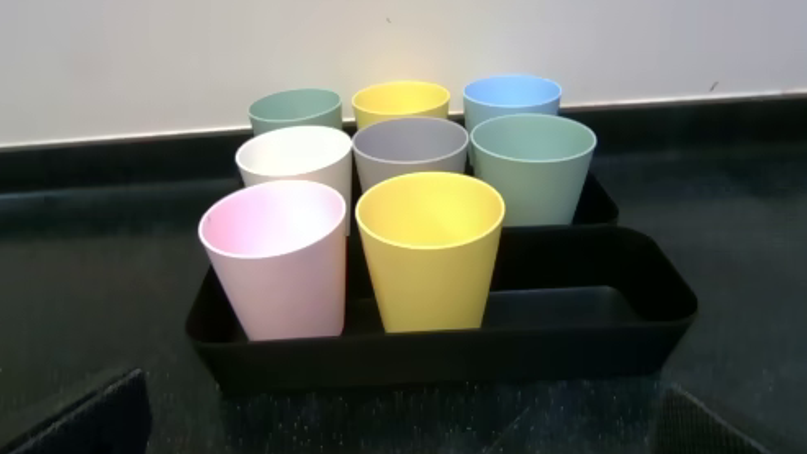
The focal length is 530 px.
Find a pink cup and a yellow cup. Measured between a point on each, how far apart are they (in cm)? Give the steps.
Pink cup: at (274, 259), depth ≈ 24.2 cm
Yellow cup: at (429, 251), depth ≈ 23.7 cm
Gap across the image ≈ 7.0 cm
Depth gap = 24.2 − 23.7 = 0.5 cm
Distance = √(gap across the image² + depth gap²) = √(7.0² + 0.5²) = 7.0 cm
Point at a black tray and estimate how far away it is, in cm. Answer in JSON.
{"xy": [434, 359], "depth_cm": 27.2}
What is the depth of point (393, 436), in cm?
26.3
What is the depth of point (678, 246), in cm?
37.6
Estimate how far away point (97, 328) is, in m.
0.349
